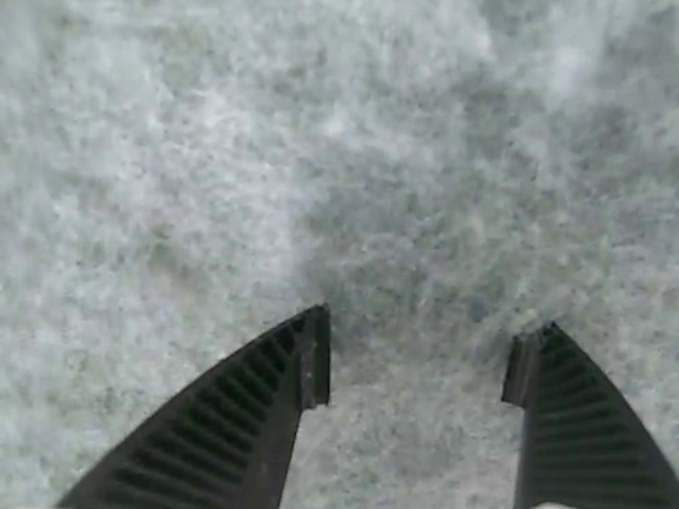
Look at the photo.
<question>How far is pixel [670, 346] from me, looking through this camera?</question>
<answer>Around 11.8 cm</answer>
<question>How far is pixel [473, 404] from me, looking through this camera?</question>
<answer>Around 12.5 cm</answer>
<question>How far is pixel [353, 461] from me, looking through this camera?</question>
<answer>Around 13.2 cm</answer>
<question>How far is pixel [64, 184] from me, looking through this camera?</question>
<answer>Around 11.1 cm</answer>
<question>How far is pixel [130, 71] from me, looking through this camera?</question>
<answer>Around 10.2 cm</answer>
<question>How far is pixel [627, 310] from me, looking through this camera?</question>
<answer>Around 11.5 cm</answer>
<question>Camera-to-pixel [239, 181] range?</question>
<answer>Around 10.9 cm</answer>
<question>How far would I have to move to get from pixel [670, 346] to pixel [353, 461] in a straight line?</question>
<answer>Around 6.7 cm</answer>
